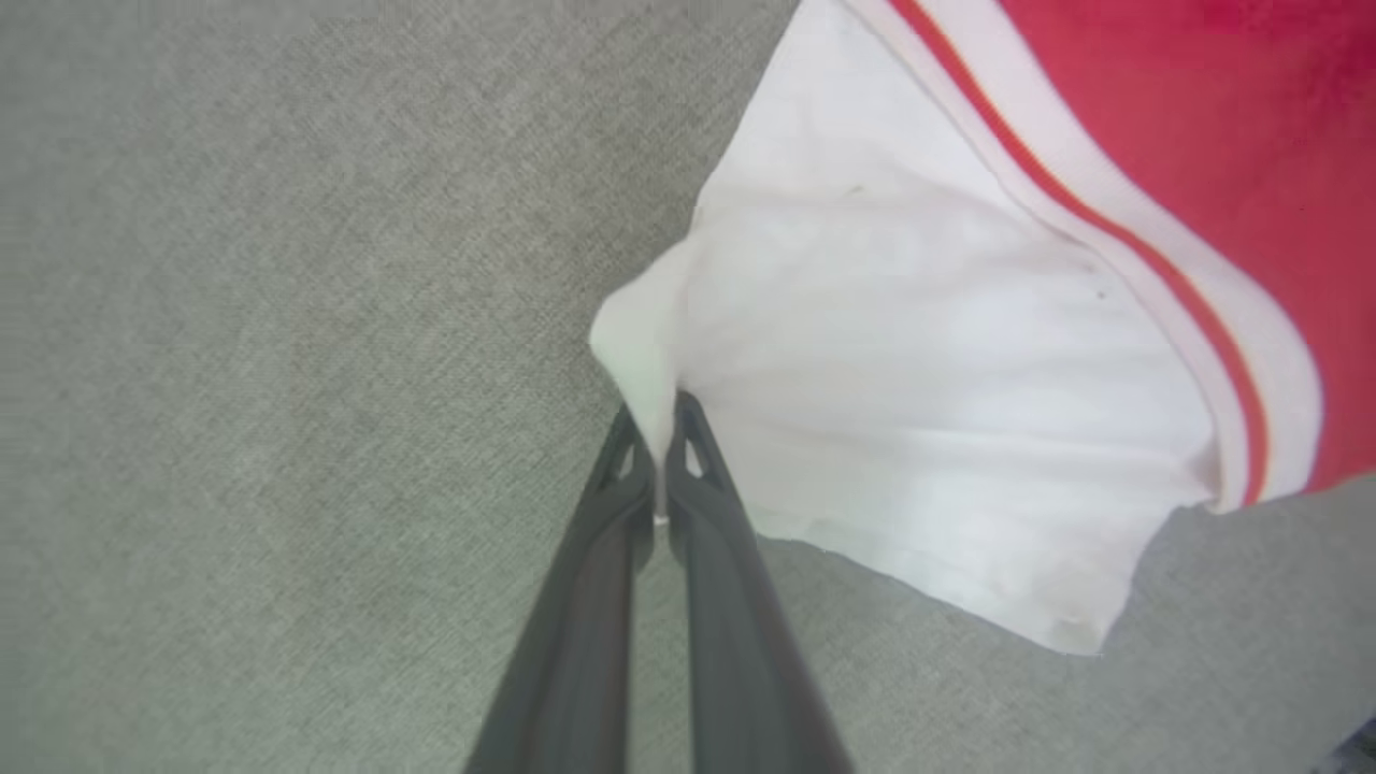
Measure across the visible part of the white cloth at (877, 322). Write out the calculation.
Real size ≈ 13.1 cm
Opposite edges: (701, 195), (1159, 527)
Apparent size = √((1159 - 701)² + (527 - 195)²) = 566 px
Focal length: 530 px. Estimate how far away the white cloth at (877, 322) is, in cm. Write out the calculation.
Distance from the camera = focal length · real size / apparent size = 530 · 13.1 / 566 = 12.3 cm
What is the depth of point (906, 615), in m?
0.123
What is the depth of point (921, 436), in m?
0.116
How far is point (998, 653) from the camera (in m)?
0.124
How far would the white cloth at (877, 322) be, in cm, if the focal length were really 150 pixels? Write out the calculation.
Distance from the camera = focal length · real size / apparent size = 150 · 13.1 / 566 = 3.5 cm
